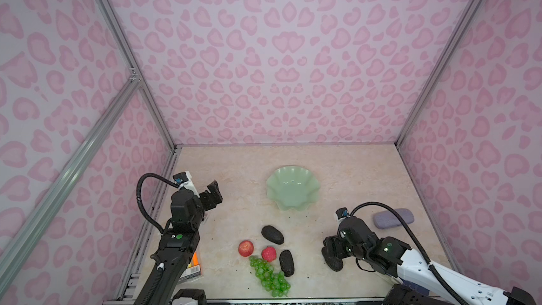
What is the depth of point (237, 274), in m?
0.837
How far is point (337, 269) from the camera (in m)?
0.808
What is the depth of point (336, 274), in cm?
82.6
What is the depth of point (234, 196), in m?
1.043
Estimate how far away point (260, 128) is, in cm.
119.7
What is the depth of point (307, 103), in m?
1.087
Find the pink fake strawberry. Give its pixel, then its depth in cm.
(269, 254), 83.0 cm
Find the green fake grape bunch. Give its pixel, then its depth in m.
(276, 283), 0.760 m
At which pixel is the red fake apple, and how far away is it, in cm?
(245, 248), 84.6 cm
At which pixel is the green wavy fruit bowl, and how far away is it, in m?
(291, 187), 1.055 m
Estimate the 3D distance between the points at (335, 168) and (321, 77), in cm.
42.1
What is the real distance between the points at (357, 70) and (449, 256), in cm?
81.0
